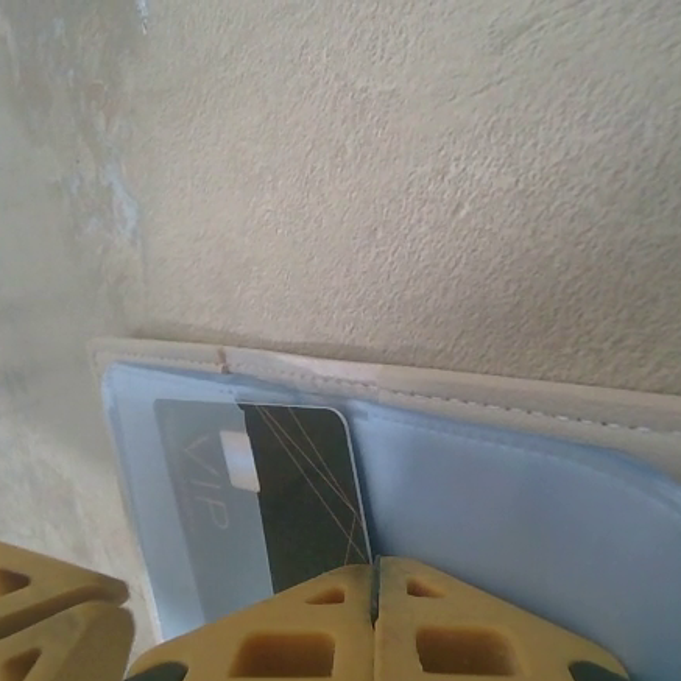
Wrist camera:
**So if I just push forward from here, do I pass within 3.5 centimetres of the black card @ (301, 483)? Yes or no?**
Yes.

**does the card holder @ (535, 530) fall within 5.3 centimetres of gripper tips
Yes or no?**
Yes.

